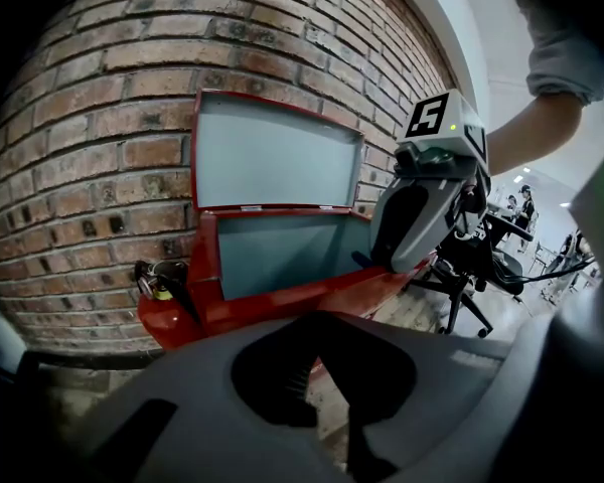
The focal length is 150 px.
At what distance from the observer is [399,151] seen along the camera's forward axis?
0.14m

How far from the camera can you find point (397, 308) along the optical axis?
0.73 metres

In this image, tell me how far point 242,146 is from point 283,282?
0.32m

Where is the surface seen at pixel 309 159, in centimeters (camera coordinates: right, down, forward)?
(1.5, -17.6, 30.0)

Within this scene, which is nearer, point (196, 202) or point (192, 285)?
point (192, 285)

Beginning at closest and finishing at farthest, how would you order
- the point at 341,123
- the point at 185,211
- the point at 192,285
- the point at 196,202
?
1. the point at 192,285
2. the point at 196,202
3. the point at 185,211
4. the point at 341,123

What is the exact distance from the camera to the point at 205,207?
8.87 inches

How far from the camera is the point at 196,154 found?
20.7 cm

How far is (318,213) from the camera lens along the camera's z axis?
1.053ft

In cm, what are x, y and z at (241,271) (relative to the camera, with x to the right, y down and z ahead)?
(-13.1, 6.4, 31.4)

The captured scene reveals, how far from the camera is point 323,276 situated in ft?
1.52

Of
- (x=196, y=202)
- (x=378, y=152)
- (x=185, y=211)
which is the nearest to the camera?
(x=196, y=202)

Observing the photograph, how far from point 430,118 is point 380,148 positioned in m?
0.36

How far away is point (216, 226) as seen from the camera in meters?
0.19

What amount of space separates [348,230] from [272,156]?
26.1 centimetres

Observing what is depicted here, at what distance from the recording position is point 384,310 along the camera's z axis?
2.356 ft

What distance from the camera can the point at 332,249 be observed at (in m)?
0.42

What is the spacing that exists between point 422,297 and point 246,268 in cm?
107.8

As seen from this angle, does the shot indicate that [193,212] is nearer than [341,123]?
Yes

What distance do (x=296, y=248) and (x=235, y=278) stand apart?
155 millimetres

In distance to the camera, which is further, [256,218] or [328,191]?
[328,191]

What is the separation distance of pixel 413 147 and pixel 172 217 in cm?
37.6

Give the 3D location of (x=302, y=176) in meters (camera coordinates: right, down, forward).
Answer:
(0.000, -0.137, 0.304)
